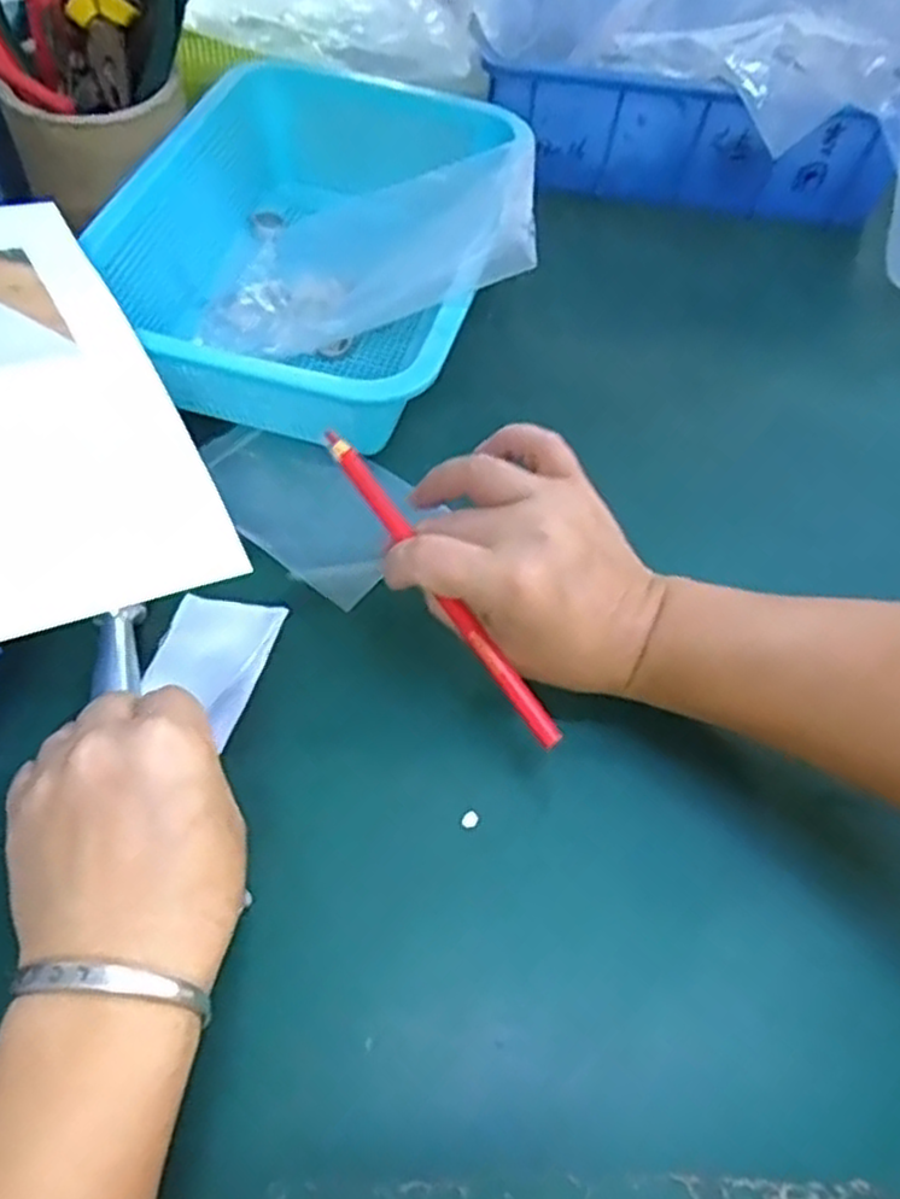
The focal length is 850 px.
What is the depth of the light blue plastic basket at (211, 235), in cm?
48.4
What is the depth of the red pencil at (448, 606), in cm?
36.2
